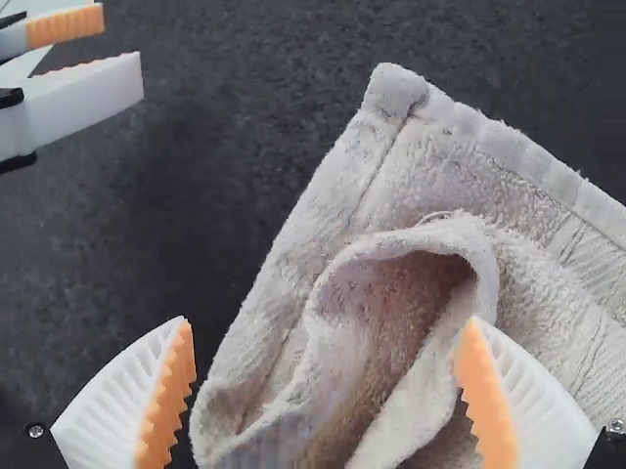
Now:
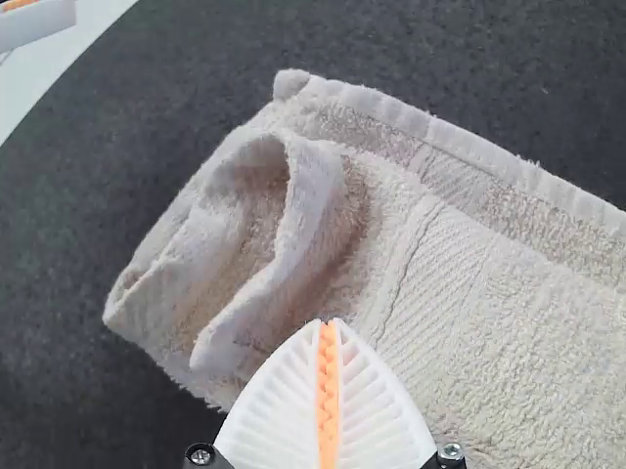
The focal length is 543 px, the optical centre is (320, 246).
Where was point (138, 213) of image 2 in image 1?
[172, 233]
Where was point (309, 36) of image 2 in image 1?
[384, 19]
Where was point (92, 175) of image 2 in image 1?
[109, 175]
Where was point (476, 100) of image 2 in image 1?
[592, 130]
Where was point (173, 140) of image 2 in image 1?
[213, 140]
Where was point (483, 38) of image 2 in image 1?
[594, 50]
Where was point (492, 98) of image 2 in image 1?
[608, 129]
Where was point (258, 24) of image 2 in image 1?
out of view
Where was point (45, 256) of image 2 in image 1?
[56, 273]
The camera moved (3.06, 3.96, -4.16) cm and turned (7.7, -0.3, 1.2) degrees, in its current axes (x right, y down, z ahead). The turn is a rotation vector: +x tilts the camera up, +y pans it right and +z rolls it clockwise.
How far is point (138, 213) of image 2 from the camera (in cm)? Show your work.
Same point in image 1: (172, 233)
Lens distortion: too large to triangulate
Depth by eye ≈ 24.7 cm
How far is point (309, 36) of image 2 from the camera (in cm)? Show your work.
Same point in image 1: (384, 19)
Lens distortion: too large to triangulate
Depth by eye ≈ 25.0 cm
